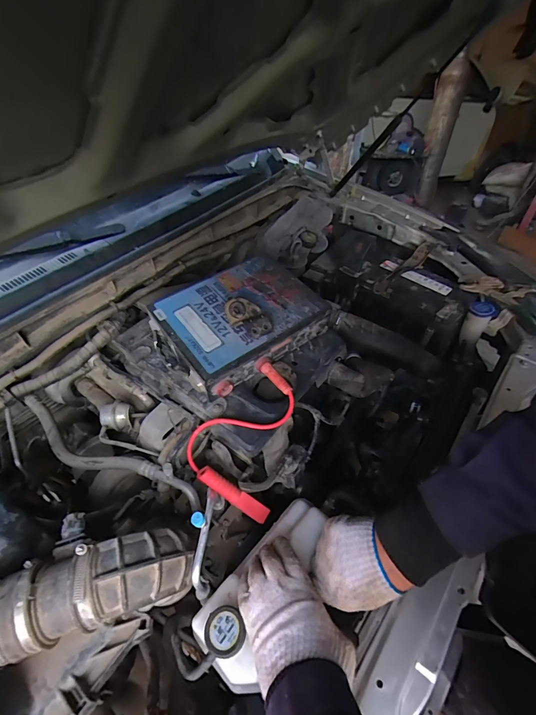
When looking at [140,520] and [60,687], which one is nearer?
[60,687]

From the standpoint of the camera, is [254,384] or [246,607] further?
[254,384]

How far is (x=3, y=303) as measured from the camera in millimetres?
592

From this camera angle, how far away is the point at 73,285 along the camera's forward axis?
0.618 metres

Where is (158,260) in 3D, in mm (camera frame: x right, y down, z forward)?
(-247, -220, 767)

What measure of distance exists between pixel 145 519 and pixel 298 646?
342mm

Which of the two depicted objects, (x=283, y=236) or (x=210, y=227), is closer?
(x=210, y=227)

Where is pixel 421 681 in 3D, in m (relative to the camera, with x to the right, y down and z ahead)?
(0.170, 0.358, 0.375)

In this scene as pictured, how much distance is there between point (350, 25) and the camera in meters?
0.498

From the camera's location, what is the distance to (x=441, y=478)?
0.383 meters

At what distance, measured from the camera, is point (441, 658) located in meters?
0.385

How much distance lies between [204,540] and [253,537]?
119 mm

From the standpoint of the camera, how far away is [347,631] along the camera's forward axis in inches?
17.45

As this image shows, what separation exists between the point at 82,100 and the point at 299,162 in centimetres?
86.1

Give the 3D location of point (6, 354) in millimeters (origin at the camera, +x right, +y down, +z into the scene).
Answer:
(-457, -5, 593)

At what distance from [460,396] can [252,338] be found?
1.355 ft

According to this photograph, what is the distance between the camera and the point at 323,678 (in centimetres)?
32.1

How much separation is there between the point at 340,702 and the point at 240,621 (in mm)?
148

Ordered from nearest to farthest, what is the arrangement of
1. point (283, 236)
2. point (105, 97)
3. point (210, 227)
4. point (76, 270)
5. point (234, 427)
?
point (105, 97) < point (234, 427) < point (76, 270) < point (210, 227) < point (283, 236)

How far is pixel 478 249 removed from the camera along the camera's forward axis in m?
0.907

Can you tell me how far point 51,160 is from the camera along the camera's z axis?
43.9 centimetres

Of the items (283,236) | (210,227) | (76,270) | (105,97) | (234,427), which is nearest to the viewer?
(105,97)

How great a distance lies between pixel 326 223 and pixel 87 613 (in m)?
0.941
